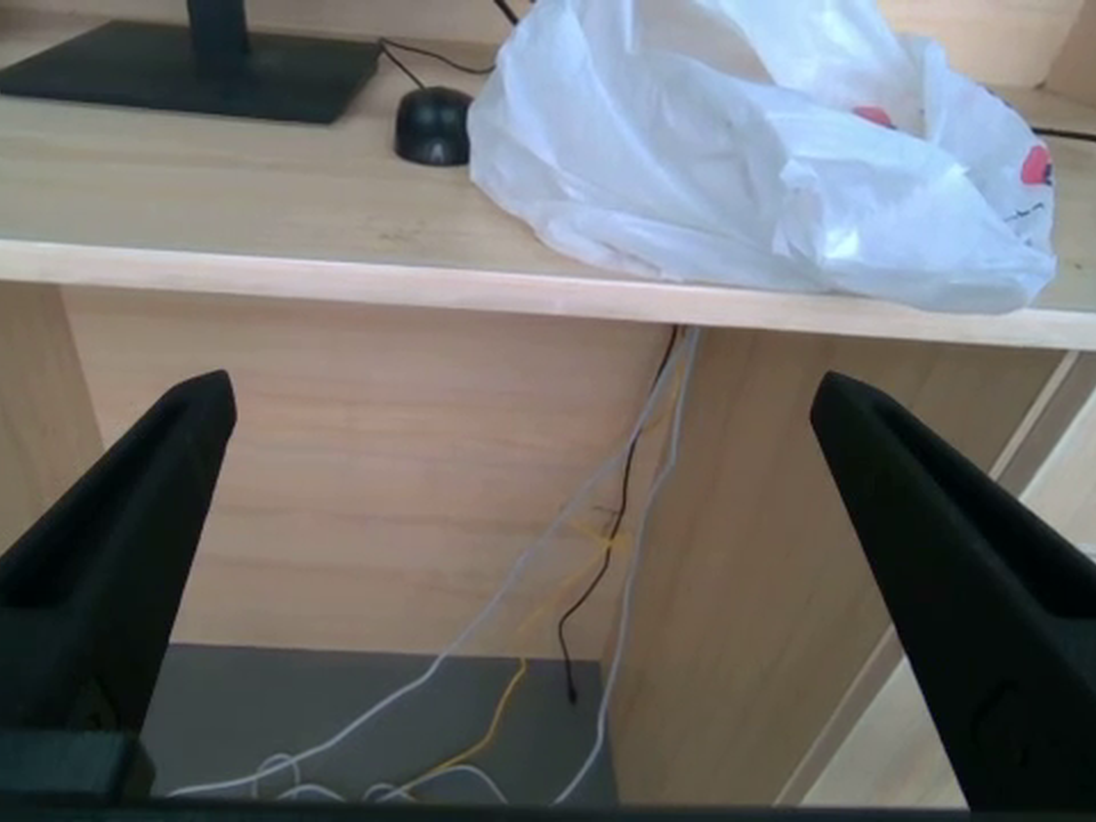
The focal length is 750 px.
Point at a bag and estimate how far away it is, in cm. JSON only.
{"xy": [752, 144], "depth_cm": 24.7}
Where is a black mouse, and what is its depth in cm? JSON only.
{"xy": [432, 138], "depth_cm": 41.5}
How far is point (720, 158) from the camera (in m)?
0.270
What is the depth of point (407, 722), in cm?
105.9
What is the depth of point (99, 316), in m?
0.804
